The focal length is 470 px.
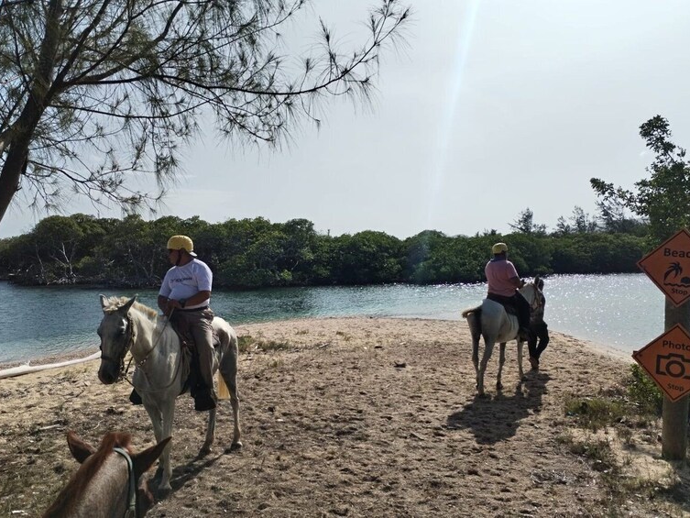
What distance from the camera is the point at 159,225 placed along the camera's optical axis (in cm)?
4548

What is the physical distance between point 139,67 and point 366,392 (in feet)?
18.0

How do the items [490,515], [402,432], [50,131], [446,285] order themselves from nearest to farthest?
1. [490,515]
2. [50,131]
3. [402,432]
4. [446,285]

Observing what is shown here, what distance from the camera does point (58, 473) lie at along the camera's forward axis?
15.3 ft

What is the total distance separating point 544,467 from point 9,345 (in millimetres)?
19992

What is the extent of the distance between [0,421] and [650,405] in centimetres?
897

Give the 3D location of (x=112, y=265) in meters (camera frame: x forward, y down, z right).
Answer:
(46.07, 0.63, -22.75)

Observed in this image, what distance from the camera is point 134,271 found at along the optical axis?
148 ft

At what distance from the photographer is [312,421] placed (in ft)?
20.2

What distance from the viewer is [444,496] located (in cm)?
410

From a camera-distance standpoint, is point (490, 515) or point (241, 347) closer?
point (490, 515)

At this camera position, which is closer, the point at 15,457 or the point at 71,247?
the point at 15,457

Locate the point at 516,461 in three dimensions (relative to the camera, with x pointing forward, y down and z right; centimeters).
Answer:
(483, 209, 177)

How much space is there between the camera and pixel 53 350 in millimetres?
16513

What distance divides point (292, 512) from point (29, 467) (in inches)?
117

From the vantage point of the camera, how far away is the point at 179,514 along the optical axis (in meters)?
3.85

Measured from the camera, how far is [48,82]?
383cm

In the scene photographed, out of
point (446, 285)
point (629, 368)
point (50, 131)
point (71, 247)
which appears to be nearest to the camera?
point (50, 131)

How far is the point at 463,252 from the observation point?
151 feet

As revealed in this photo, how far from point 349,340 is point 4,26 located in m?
10.7

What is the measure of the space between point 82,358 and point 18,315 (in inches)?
642

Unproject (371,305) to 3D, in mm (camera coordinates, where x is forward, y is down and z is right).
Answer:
(27569, 2746, 1561)

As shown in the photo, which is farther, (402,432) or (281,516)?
(402,432)
